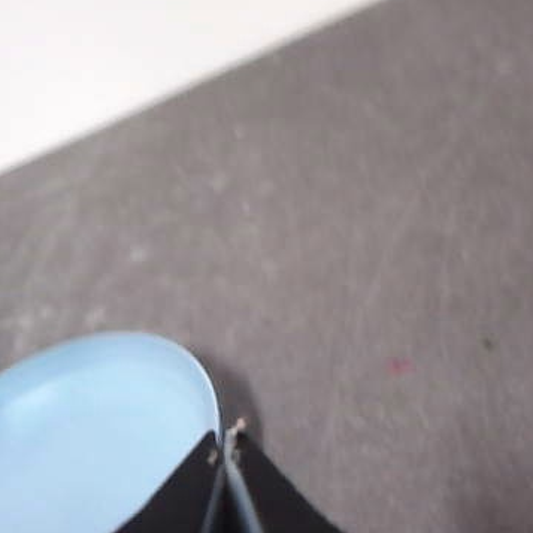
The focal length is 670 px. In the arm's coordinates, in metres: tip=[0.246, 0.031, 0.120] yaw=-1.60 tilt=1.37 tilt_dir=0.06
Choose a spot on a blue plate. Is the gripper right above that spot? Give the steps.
Blue plate: pixel (20, 485)
Where the gripper would land: below the picture
Offset right in the picture: about -0.157 m
Offset up in the picture: about 0.134 m
Picture right, in the arm's axes = (cos(yaw), sin(yaw)) = (cos(-1.60), sin(-1.60)) = (-0.029, -1.000)
Picture up, in the arm's axes = (-sin(yaw), cos(yaw)) = (1.000, -0.029)
Move = offset right * picture right + offset up * picture up = -0.157 * (-0.029, -1.000) + 0.134 * (1.000, -0.029) = (0.139, 0.153) m
New position = tip + move = (0.246, 0.031) + (0.139, 0.153) = (0.385, 0.184) m
Length of the move = sqrt(0.139^2 + 0.153^2) = 0.207 m
Lined up (within 0.02 m)? 0.207 >= 0.02, so no
